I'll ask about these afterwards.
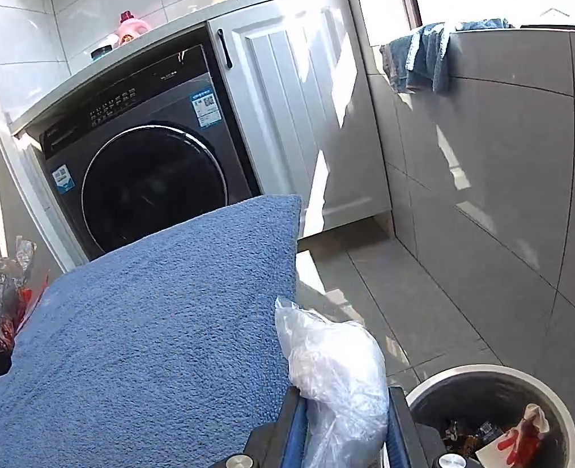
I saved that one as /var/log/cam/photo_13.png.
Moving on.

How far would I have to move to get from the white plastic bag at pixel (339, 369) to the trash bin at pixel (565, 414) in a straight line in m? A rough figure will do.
As the crow flies, the white plastic bag at pixel (339, 369) to the trash bin at pixel (565, 414) is 0.40 meters.
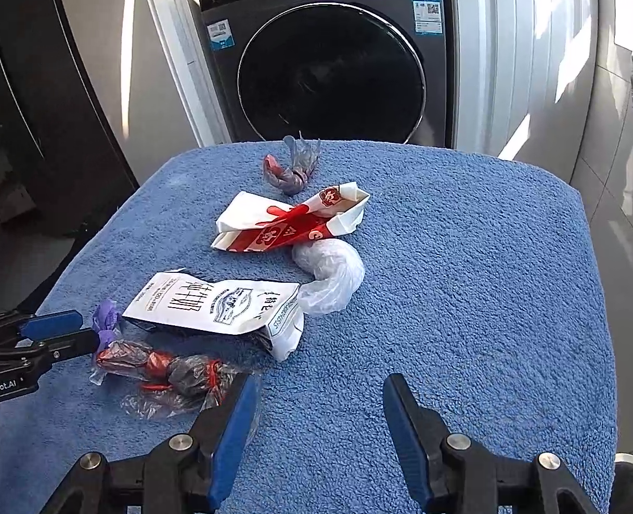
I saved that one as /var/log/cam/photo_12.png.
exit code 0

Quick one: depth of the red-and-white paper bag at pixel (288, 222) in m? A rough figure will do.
Seen from the camera, the red-and-white paper bag at pixel (288, 222) lies at a depth of 0.26 meters.
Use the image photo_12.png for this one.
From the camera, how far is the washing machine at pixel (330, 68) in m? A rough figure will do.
Looking through the camera, the washing machine at pixel (330, 68) is about 0.69 meters away.
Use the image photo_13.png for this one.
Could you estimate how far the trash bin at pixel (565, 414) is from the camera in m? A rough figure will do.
The distance between the lens and the trash bin at pixel (565, 414) is 0.28 meters.
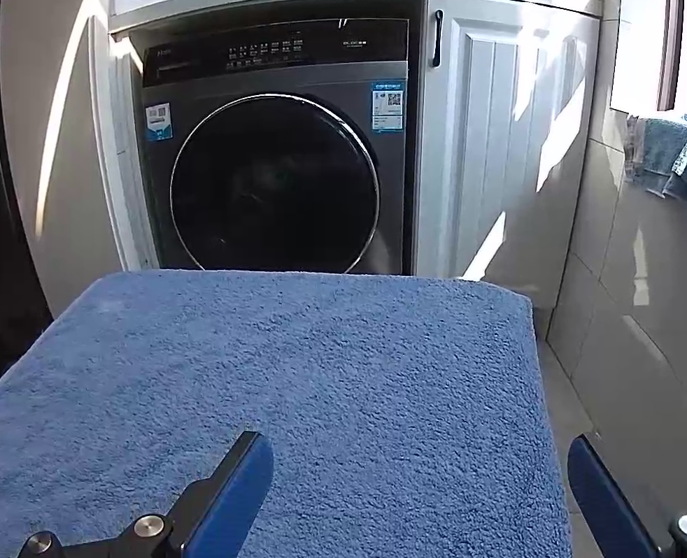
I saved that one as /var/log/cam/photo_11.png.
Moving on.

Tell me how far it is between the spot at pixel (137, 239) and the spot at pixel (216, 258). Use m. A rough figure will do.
The 3D distance between the spot at pixel (137, 239) and the spot at pixel (216, 258) comes to 0.24 meters.
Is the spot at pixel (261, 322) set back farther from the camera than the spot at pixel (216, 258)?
no
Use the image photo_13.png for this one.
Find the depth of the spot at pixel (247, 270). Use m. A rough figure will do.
The camera sees the spot at pixel (247, 270) at a depth of 0.39 meters.
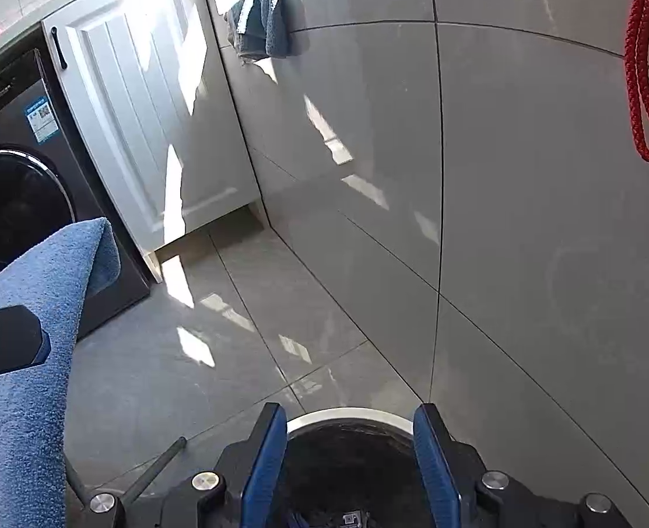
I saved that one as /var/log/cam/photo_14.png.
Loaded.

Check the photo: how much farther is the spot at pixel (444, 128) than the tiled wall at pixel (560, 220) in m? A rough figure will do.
Relative to the tiled wall at pixel (560, 220), the spot at pixel (444, 128) is further back by 0.07 meters.
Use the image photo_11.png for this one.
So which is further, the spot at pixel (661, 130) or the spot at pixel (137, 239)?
For the spot at pixel (661, 130) versus the spot at pixel (137, 239), the deeper object is the spot at pixel (137, 239).
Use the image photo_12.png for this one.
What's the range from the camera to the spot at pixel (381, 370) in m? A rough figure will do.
Looking through the camera, the spot at pixel (381, 370) is about 0.18 meters away.
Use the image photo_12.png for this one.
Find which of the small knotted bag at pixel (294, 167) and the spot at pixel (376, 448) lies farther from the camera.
Checking the small knotted bag at pixel (294, 167) against the spot at pixel (376, 448), the farther from the camera turns out to be the small knotted bag at pixel (294, 167).
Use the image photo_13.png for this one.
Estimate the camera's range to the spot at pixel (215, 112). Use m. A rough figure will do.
The distance between the camera and the spot at pixel (215, 112) comes out to 0.96 meters.
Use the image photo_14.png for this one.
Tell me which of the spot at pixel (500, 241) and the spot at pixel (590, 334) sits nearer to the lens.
The nearer to the camera, of the spot at pixel (500, 241) and the spot at pixel (590, 334), is the spot at pixel (590, 334).
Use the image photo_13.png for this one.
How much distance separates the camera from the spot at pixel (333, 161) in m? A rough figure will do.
The camera sees the spot at pixel (333, 161) at a depth of 1.10 meters.
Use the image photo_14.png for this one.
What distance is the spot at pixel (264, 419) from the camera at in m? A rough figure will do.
The spot at pixel (264, 419) is at a depth of 0.10 meters.
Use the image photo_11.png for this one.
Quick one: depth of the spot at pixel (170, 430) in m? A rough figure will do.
Relative to the camera, the spot at pixel (170, 430) sits at a depth of 0.33 meters.
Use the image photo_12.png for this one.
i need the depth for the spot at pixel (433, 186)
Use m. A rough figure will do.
The distance between the camera and the spot at pixel (433, 186) comes out to 0.30 meters.
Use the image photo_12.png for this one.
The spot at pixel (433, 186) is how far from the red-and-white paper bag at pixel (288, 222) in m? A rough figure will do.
Between the red-and-white paper bag at pixel (288, 222) and the spot at pixel (433, 186), the distance is 0.15 meters.
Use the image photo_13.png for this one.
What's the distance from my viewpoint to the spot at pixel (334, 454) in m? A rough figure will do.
The distance from the camera to the spot at pixel (334, 454) is 0.08 meters.
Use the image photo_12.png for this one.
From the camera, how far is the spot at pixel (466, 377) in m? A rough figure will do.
The spot at pixel (466, 377) has a depth from the camera of 0.17 meters.
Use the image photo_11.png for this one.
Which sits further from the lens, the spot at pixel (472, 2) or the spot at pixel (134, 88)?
For the spot at pixel (134, 88) versus the spot at pixel (472, 2), the deeper object is the spot at pixel (134, 88).
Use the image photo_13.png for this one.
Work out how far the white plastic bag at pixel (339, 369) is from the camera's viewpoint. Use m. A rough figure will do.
The white plastic bag at pixel (339, 369) has a depth from the camera of 0.10 meters.
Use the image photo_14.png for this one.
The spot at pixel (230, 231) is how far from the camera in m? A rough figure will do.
The camera sees the spot at pixel (230, 231) at a depth of 1.20 meters.
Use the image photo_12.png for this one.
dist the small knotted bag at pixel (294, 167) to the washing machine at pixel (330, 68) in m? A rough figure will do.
The Euclidean distance from the small knotted bag at pixel (294, 167) to the washing machine at pixel (330, 68) measures 0.51 meters.
